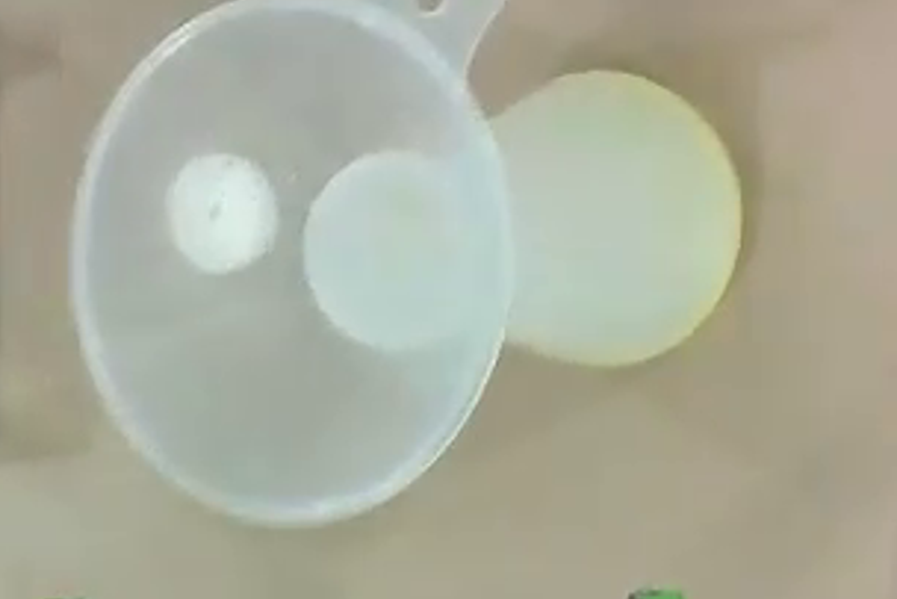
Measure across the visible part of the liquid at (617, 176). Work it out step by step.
Real size ≈ 10.4 cm
Edge pixels: (609, 73), (633, 364)
Size in pixels = √((633 - 609)² + (364 - 73)²) = 292 px
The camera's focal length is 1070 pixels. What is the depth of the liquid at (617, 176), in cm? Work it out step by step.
Depth = focal length × real size / size in pixels = 1070 × 10.4 / 292 = 38.1 cm
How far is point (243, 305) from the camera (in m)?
0.236
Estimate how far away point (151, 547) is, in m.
0.536
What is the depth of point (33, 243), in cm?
54.7
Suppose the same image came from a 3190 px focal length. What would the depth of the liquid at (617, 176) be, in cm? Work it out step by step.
Depth = focal length × real size / size in pixels = 3190 × 10.4 / 292 = 113.6 cm
